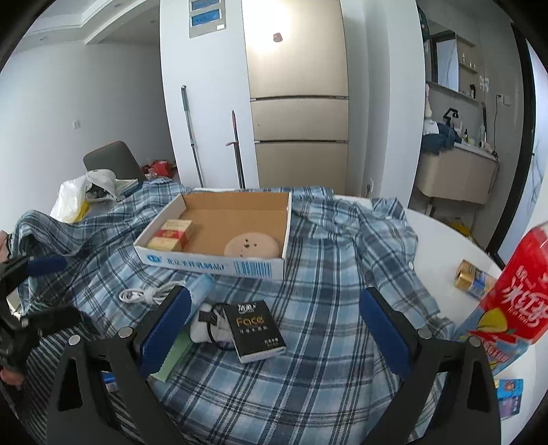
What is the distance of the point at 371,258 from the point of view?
0.250m

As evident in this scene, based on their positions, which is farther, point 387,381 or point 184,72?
point 184,72

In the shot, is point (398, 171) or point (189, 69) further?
point (189, 69)

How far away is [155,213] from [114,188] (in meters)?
0.204

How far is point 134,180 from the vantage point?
58.0 centimetres

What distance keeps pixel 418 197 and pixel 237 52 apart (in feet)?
6.289

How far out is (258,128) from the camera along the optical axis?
1.067 m

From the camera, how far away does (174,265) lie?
11.35 inches

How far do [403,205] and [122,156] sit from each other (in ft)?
5.849

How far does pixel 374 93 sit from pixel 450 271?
138.6cm

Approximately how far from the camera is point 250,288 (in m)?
0.268

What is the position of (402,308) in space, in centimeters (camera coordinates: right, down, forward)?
(13.3, 8.2, 17.7)

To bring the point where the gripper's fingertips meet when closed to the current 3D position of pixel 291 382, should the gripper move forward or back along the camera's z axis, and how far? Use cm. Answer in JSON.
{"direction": "forward", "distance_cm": 3.2}

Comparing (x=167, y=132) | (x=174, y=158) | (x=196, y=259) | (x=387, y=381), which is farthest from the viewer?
(x=174, y=158)

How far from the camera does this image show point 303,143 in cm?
107.3

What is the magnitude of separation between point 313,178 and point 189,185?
4.243ft

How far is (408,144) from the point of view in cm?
100.4

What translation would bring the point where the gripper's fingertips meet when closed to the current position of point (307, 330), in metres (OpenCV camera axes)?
(0.037, 0.076, 0.081)

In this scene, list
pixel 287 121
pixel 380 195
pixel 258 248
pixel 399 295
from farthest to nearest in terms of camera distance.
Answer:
1. pixel 380 195
2. pixel 287 121
3. pixel 258 248
4. pixel 399 295

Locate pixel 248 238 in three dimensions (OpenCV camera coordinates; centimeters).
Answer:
(-3.9, 1.5, 32.7)

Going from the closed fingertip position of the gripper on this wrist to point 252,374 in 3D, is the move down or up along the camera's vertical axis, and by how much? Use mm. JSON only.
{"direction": "down", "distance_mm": 107}

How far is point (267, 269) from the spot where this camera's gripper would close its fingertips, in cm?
13.7

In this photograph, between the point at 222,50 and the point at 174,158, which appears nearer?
the point at 222,50

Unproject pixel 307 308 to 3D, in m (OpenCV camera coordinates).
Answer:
(0.041, 0.095, 0.236)

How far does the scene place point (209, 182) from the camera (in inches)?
74.00

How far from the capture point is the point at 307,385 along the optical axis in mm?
158

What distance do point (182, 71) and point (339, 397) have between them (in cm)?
203.9
